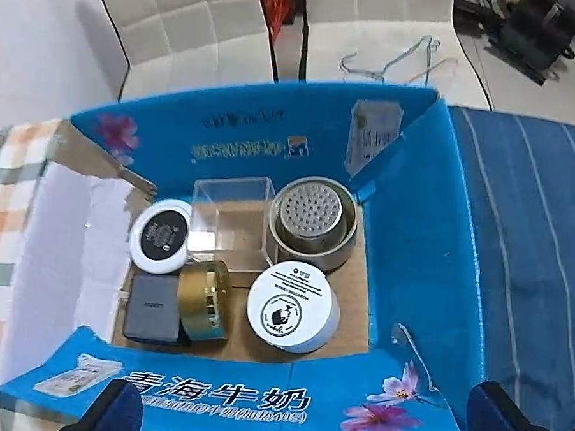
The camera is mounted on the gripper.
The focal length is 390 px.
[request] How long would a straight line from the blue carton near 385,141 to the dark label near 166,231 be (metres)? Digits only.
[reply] 0.212
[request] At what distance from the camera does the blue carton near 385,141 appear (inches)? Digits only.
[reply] 12.4
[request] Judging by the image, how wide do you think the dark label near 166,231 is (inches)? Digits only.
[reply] 2.0
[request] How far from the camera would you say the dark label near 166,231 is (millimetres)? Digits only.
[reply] 346
